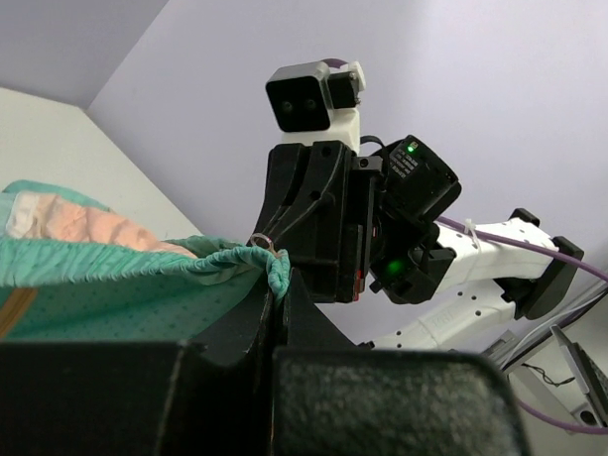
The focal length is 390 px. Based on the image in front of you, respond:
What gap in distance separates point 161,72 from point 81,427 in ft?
2.893

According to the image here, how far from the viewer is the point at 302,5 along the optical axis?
746mm

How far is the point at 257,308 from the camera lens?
0.102 metres

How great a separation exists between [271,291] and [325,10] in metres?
0.764

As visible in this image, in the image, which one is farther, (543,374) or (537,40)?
(543,374)

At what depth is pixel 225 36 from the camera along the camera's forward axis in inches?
30.34

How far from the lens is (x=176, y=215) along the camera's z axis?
759 mm

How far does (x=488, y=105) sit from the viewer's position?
72.9 cm

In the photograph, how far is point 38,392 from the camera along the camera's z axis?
0.031 meters

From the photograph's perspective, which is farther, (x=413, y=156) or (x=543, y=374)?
(x=543, y=374)

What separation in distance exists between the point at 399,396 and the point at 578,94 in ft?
2.865

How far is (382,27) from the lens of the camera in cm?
73.4

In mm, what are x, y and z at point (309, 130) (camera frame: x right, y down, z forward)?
(4, -67, 269)

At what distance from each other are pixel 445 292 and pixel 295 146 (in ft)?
1.196

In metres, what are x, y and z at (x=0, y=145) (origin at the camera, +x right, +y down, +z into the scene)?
(-0.413, -0.113, 0.516)

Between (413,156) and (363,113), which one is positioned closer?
(413,156)

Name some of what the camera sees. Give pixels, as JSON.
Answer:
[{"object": "small metal ring", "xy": [261, 240]}]

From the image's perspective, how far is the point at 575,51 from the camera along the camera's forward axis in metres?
0.697
